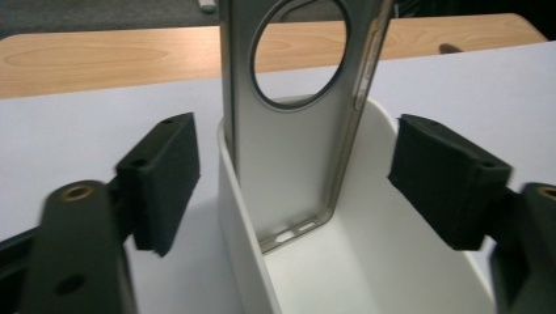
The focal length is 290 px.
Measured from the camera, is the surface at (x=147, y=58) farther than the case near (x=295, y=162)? yes
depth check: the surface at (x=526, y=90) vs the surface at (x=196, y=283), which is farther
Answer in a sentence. The surface at (x=526, y=90) sits farther back.
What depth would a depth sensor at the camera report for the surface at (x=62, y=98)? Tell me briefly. Looks like 8.8 inches.
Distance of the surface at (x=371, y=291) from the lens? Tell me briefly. 7.8 inches from the camera.
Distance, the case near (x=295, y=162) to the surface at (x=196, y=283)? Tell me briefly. About 3.9 inches.
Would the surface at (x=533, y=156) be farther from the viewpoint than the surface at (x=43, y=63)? yes
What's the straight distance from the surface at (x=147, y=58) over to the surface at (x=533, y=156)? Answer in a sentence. They're about 17.2 inches apart.
